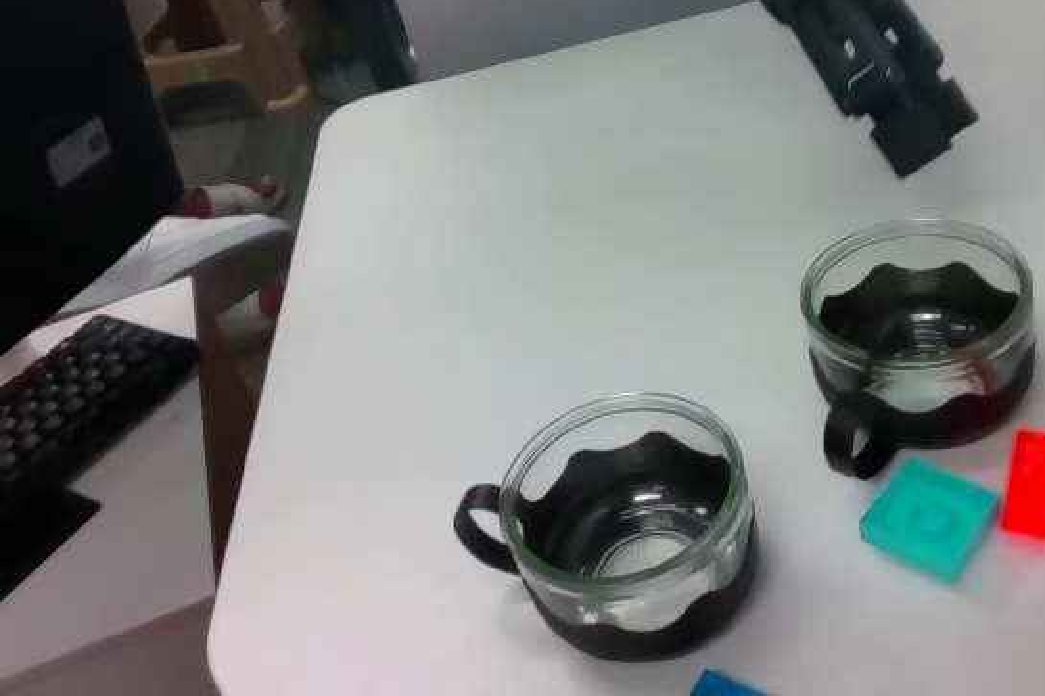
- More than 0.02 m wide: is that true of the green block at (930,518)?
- yes
